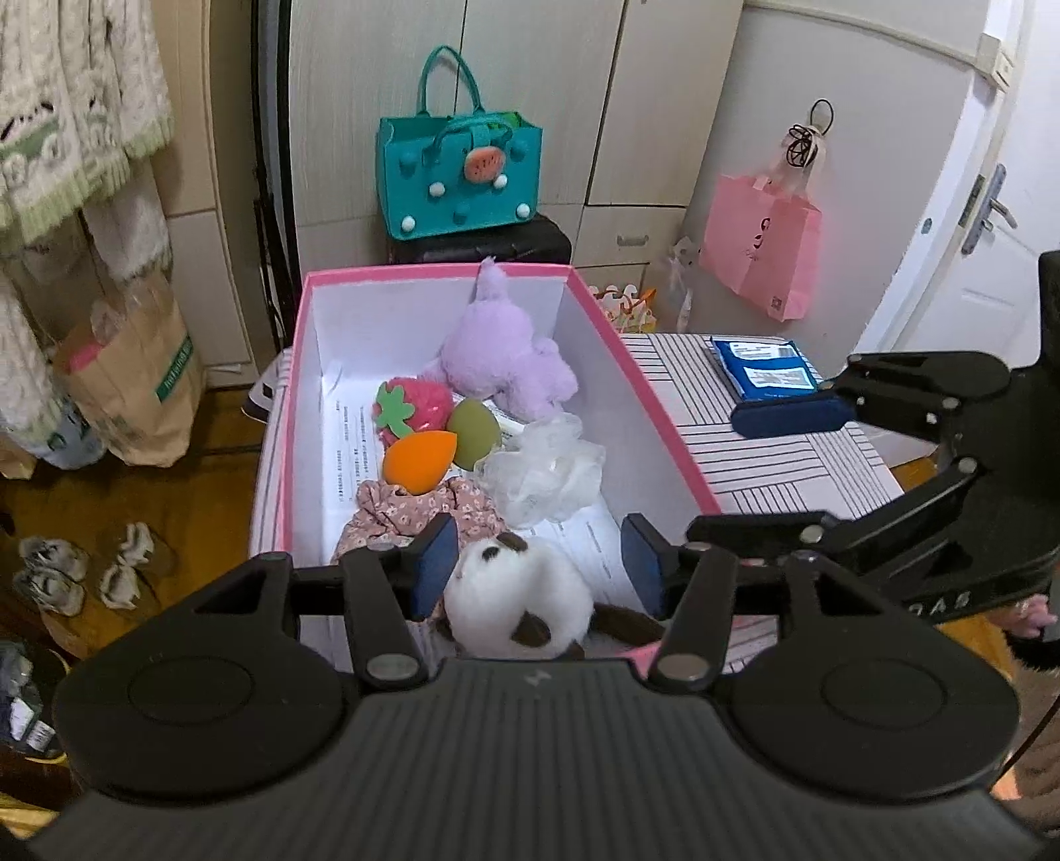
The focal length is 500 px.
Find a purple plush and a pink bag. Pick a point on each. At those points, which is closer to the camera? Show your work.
Purple plush: at (495, 357), depth ≈ 34.2 cm
Pink bag: at (763, 228), depth ≈ 96.1 cm
Comparison: 34.2 < 96.1
Closer to the camera: purple plush
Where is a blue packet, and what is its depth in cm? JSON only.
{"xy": [760, 369], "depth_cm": 48.2}
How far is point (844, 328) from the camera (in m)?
0.871
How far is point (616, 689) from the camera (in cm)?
5.3
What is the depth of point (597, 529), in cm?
33.0
